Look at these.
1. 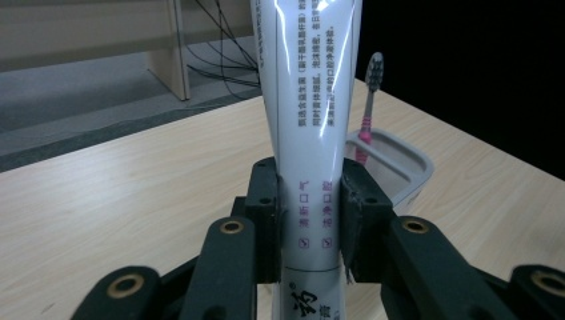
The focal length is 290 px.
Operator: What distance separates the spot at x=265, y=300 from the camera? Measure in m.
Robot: Maybe 0.25 metres.
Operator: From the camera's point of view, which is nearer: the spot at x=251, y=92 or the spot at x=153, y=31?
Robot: The spot at x=153, y=31 sits closer.
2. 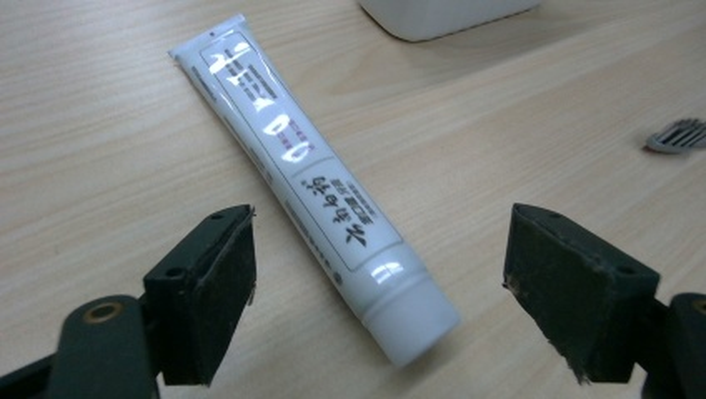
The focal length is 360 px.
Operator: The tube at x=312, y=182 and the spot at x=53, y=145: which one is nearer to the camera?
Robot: That would be the tube at x=312, y=182.
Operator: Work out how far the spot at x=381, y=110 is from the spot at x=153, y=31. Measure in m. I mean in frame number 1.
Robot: 1.30 metres or so.
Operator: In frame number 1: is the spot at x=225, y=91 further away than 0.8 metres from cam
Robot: yes
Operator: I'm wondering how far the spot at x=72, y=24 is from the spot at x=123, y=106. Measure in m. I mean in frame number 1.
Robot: 0.51 metres
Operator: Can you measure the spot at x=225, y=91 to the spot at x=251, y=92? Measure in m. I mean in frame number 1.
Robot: I get 0.16 metres.
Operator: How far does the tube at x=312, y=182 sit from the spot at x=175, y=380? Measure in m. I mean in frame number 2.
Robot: Roughly 0.08 metres in a straight line.
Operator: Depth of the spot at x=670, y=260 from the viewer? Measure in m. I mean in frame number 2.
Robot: 0.16 metres or so.
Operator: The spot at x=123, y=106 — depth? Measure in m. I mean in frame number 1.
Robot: Around 1.63 metres.
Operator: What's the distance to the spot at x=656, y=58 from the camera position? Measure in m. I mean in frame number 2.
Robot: The camera is 0.26 metres from the spot at x=656, y=58.
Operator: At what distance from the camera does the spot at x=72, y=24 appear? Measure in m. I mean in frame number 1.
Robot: It's 1.19 metres away.
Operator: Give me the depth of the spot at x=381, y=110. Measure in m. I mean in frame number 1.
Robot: Roughly 0.54 metres.
